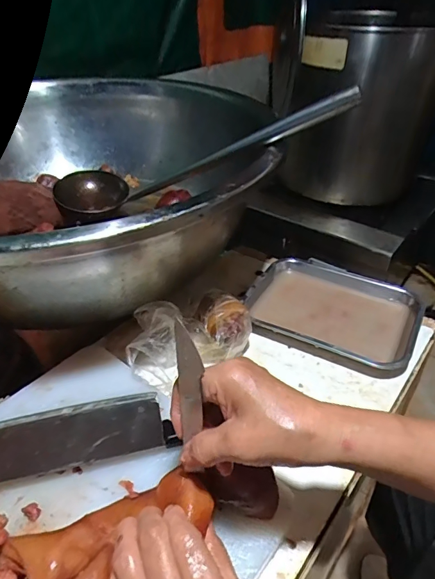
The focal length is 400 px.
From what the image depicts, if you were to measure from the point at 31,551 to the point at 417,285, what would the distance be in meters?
1.843

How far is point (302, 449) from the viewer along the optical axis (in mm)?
263

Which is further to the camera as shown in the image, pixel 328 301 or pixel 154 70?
pixel 154 70

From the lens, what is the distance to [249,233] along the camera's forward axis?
1.417 meters

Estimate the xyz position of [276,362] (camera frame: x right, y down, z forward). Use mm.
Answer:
(78, 97, 533)

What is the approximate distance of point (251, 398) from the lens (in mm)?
276

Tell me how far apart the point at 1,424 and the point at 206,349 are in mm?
246

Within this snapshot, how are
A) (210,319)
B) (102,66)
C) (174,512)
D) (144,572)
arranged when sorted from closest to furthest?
(144,572)
(174,512)
(210,319)
(102,66)

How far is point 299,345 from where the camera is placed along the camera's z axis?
55.3 cm

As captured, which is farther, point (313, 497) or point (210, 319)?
point (210, 319)

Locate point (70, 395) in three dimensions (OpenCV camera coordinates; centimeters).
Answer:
(-17.3, 12.5, 47.5)

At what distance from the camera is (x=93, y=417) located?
44.5 cm

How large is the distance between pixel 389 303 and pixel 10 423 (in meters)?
0.531

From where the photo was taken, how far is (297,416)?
26.9cm

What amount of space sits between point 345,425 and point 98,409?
28.9 centimetres

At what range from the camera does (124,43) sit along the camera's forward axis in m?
1.207

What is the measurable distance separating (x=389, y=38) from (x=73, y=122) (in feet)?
2.657

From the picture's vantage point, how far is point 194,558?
26.1 cm

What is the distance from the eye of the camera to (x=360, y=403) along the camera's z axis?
484 mm

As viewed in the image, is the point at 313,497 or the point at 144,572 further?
the point at 313,497

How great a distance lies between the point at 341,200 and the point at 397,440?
1171 millimetres

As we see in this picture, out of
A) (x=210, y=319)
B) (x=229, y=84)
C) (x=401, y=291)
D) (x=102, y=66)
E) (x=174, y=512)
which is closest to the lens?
(x=174, y=512)

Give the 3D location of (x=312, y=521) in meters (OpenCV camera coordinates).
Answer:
(0.086, 0.212, 0.368)
